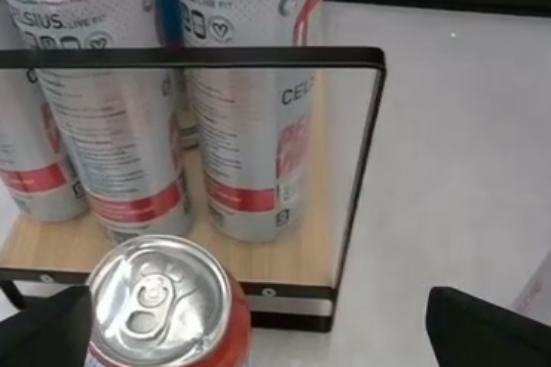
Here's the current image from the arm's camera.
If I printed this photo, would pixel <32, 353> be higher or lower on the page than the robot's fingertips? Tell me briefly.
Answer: Pixel <32, 353> is lower in the photo.
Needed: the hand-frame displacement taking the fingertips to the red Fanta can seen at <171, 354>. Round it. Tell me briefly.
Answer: 2 centimetres to the left, 4 centimetres down and 3 centimetres forward.
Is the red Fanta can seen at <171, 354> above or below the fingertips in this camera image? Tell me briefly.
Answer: In the camera image, the red Fanta can seen at <171, 354> is below the fingertips.
